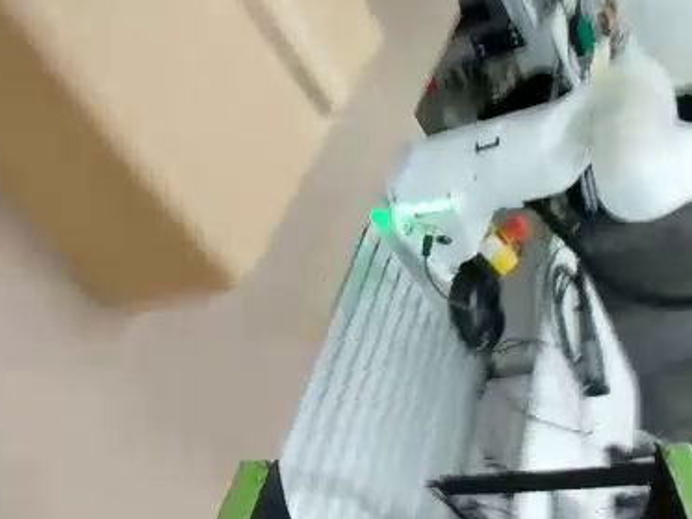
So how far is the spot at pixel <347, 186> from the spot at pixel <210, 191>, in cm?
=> 28.6 centimetres
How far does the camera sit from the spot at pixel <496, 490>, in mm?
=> 666 millimetres
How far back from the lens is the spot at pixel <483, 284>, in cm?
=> 108.7 centimetres
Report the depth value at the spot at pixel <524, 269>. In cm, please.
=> 116.8 centimetres
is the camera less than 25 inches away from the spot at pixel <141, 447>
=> Yes
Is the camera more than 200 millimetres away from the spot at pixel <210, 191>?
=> Yes
